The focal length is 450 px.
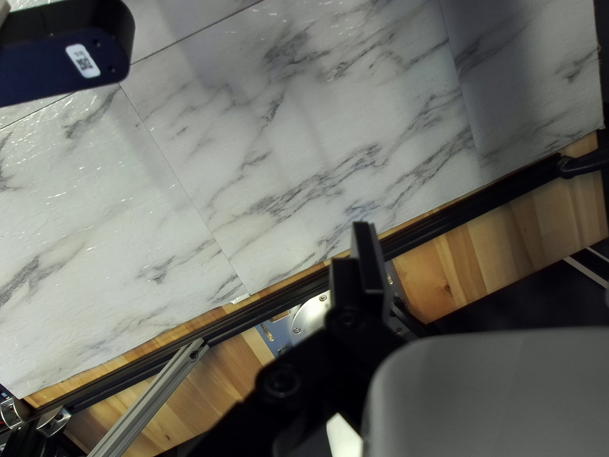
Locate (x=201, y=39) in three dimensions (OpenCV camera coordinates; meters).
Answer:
(-0.093, -0.171, 0.407)

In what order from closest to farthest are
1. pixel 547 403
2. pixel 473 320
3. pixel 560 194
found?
pixel 547 403
pixel 560 194
pixel 473 320

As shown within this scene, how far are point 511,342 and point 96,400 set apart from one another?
586 millimetres

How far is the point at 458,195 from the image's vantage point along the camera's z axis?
20.63 inches

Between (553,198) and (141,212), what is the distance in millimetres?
491

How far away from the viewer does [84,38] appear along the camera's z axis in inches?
8.57

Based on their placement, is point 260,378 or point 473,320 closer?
point 260,378

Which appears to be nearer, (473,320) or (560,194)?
(560,194)

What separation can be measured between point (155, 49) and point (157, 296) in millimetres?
265

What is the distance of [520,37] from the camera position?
1.495 feet

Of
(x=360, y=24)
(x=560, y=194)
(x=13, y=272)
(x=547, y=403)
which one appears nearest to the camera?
(x=547, y=403)

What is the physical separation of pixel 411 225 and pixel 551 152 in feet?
0.603

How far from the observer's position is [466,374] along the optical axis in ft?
0.236

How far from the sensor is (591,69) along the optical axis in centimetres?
48.4

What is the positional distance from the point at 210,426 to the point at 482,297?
1.371 ft

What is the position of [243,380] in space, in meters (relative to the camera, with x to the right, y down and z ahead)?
(-0.082, 0.204, 0.597)

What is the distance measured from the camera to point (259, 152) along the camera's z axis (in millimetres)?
460

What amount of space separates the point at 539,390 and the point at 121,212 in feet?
1.495

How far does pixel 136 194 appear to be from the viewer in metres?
0.457

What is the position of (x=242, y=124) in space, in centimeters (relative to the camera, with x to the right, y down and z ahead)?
(-6.2, -10.3, 44.5)

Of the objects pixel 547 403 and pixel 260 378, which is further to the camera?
pixel 260 378

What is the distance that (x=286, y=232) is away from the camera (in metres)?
0.505

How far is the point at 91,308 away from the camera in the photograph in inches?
19.83
